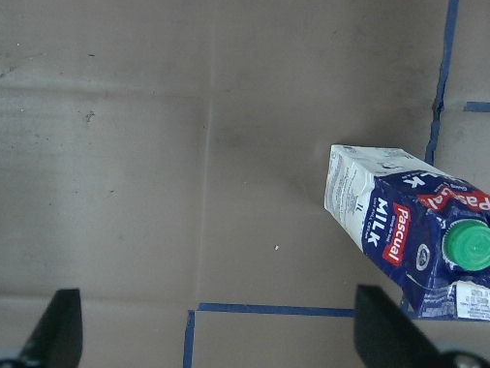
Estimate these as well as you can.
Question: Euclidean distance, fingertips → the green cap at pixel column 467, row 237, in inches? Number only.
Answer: 8.1

